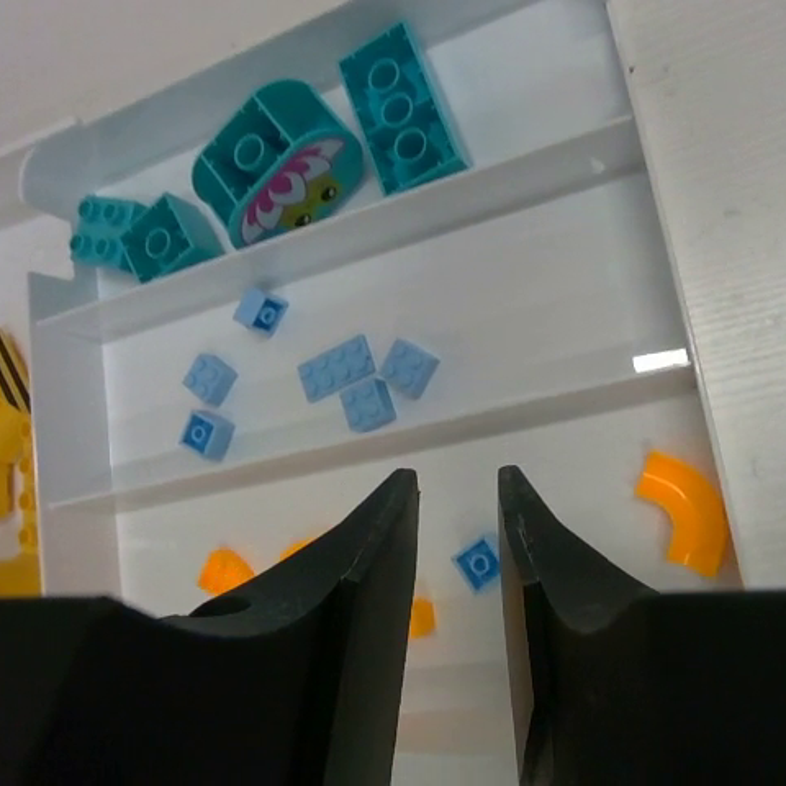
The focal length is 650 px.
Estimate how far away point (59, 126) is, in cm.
27.6
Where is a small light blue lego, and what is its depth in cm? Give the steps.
Pixel: (347, 361)
Opposite edges: (327, 350), (344, 386)
Span in pixels = √((344 − 327)² + (386 − 350)²) = 40 px
True span ≈ 1.6 cm
Depth = focal length × true span / span in pixels = 650 × 1.6 / 40 = 26.0 cm
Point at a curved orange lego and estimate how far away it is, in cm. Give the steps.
Pixel: (670, 483)
Opposite edges: (657, 452), (717, 574)
Span in pixels = √((717 − 657)² + (574 − 452)²) = 136 px
True span ≈ 4.2 cm
Depth = focal length × true span / span in pixels = 650 × 4.2 / 136 = 20.1 cm
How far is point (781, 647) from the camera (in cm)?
3.2
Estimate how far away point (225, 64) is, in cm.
25.5
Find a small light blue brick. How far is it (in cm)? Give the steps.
Pixel: (408, 367)
Opposite edges: (396, 389), (419, 347)
Span in pixels = √((419 − 396)² + (389 − 347)²) = 48 px
True span ≈ 1.7 cm
Depth = focal length × true span / span in pixels = 650 × 1.7 / 48 = 23.0 cm
